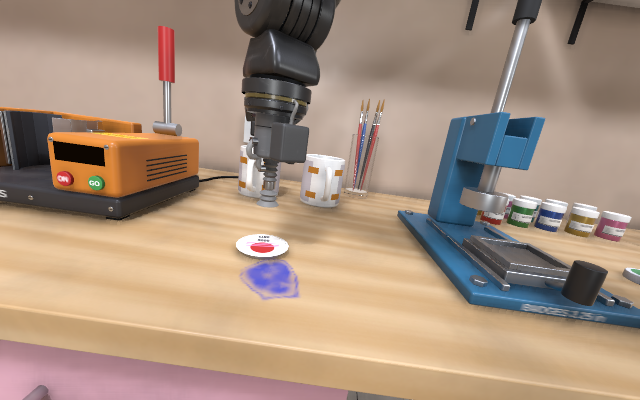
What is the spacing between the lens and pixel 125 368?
21.0 centimetres

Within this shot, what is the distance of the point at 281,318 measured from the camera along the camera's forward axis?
196 millimetres

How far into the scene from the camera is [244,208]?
1.432 ft

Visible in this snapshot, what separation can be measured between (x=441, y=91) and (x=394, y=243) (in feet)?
1.61

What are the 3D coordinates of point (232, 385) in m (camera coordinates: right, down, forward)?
(-0.072, 0.152, 0.209)

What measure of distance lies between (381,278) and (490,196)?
21.6cm

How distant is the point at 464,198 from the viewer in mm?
390

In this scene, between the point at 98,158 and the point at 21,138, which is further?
the point at 21,138

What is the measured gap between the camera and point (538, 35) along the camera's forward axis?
0.62 m

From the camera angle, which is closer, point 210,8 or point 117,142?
point 117,142

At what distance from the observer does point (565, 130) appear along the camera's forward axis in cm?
67.0

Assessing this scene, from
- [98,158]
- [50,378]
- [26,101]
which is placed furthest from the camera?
[26,101]

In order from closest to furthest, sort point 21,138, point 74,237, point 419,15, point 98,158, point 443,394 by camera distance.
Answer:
point 443,394
point 74,237
point 98,158
point 21,138
point 419,15

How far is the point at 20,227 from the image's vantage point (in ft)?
0.90

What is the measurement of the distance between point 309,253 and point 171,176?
0.27m

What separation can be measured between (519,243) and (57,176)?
58.1 cm

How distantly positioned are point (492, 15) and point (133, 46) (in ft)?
2.96

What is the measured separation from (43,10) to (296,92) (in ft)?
2.91

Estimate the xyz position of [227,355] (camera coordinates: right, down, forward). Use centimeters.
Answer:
(-6.3, 10.7, 17.5)

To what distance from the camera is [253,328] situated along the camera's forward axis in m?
0.18

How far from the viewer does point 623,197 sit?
2.319ft

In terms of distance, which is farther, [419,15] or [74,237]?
[419,15]

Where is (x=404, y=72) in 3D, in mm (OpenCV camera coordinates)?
(216, -326, 652)
